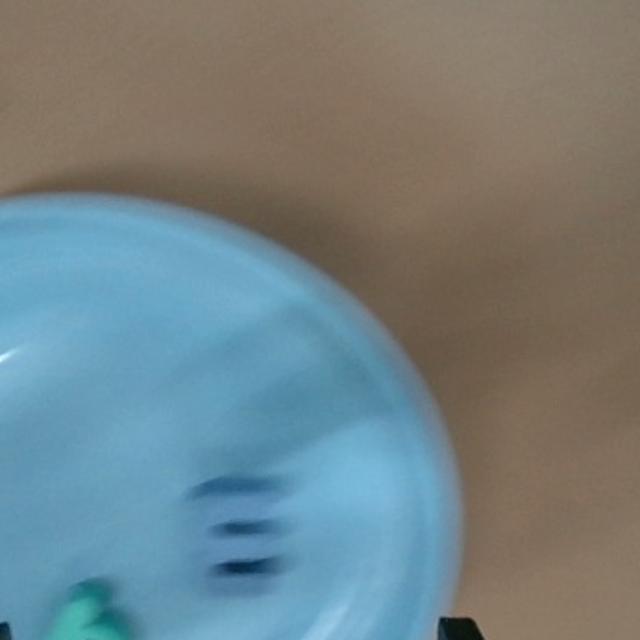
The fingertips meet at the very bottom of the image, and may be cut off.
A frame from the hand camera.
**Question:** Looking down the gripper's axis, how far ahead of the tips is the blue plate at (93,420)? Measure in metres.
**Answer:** 0.042

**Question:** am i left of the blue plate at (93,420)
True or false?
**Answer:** false

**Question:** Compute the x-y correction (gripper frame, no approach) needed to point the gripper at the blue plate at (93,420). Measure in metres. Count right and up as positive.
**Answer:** [-0.041, 0.042]

